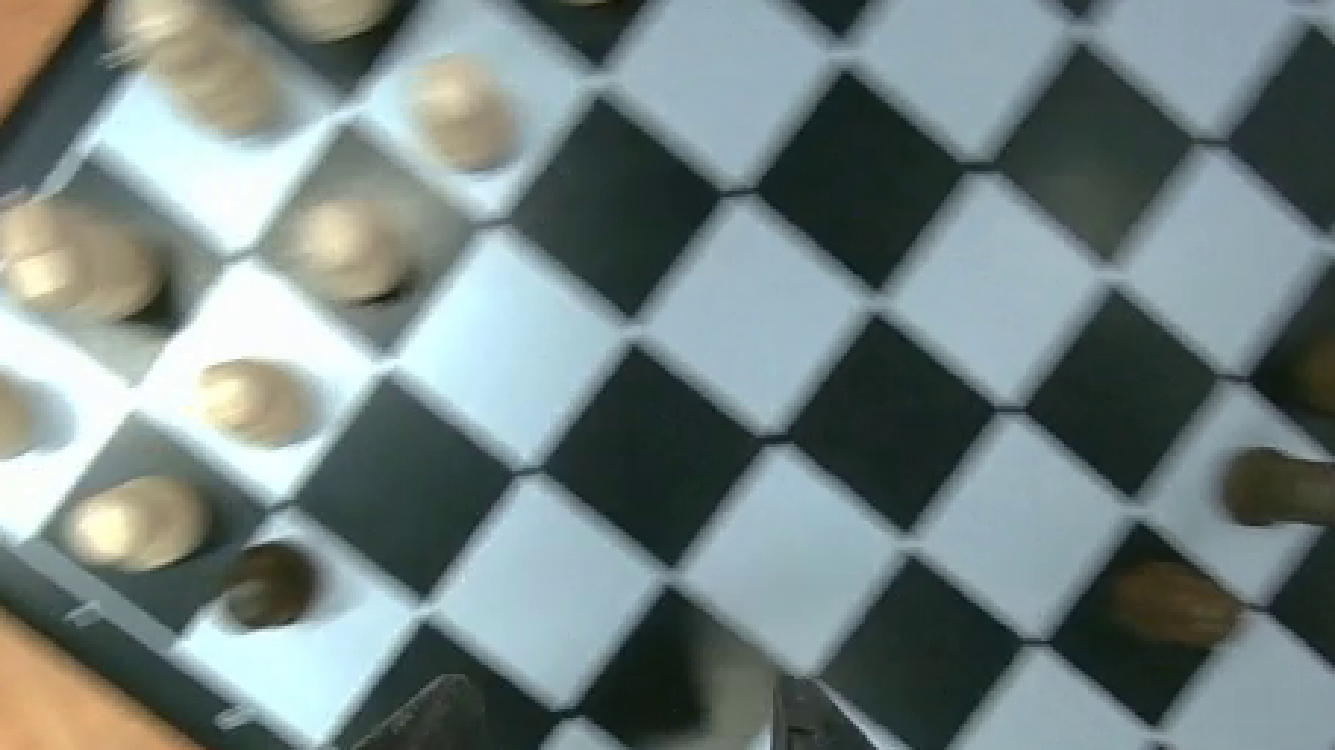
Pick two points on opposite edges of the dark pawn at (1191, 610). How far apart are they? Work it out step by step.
Physical size ≈ 2.4 cm
Edge pixels: (1111, 584), (1237, 626)
Size in pixels = √((1237 − 1111)² + (626 − 584)²) = 133 px
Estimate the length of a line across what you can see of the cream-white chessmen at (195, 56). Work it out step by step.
Physical size ≈ 1.5 cm
Edge pixels: (168, 92), (229, 13)
Size in pixels = √((229 − 168)² + (92 − 13)²) = 100 px
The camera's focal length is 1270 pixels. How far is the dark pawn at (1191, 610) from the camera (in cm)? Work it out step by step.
Depth = focal length × physical size / size in pixels = 1270 × 2.4 / 133 = 22.9 cm
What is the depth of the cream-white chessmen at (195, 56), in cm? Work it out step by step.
Depth = focal length × physical size / size in pixels = 1270 × 1.5 / 100 = 19.1 cm
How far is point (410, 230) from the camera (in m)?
0.223
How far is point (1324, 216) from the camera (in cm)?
24.0
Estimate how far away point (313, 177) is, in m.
0.221
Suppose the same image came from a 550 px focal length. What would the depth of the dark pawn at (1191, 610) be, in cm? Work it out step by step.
Depth = focal length × physical size / size in pixels = 550 × 2.4 / 133 = 9.9 cm
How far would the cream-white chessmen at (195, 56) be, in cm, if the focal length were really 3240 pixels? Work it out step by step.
Depth = focal length × physical size / size in pixels = 3240 × 1.5 / 100 = 48.6 cm
